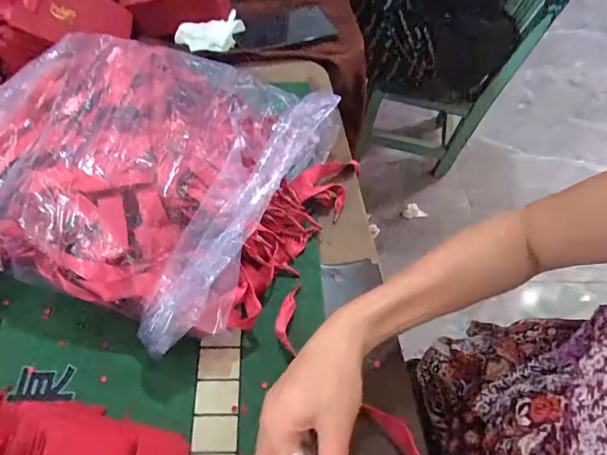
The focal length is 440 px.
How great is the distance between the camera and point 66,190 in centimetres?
37.6

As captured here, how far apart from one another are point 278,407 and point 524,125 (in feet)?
4.447

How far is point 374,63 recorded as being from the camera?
912 mm

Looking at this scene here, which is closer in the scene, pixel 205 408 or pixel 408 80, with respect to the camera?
pixel 205 408

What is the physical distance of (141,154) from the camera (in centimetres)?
40.1

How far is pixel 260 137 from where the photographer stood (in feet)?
1.715

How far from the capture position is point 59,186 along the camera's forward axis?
37.6cm

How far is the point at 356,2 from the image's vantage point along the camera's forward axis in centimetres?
82.0

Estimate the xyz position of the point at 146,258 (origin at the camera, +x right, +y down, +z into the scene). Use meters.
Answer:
(-0.140, 0.028, 0.388)

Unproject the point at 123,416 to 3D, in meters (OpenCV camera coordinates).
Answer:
(-0.160, 0.167, 0.384)

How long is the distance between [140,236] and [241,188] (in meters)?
0.106

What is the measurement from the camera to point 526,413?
1.171 feet

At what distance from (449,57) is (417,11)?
0.115 metres

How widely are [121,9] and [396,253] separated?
79.0cm

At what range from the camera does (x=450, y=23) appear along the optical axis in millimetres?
874

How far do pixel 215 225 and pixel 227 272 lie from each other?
0.152 feet

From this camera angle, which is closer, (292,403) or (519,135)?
(292,403)

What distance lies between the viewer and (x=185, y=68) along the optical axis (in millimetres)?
539

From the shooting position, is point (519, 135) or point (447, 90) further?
point (519, 135)

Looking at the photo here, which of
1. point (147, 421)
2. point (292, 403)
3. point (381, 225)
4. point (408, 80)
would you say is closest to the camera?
point (292, 403)

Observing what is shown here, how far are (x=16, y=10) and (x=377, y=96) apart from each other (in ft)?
2.316

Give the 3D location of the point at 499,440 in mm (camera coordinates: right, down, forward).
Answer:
(159, 174, 369)

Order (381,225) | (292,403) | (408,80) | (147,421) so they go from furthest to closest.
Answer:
1. (381,225)
2. (408,80)
3. (147,421)
4. (292,403)
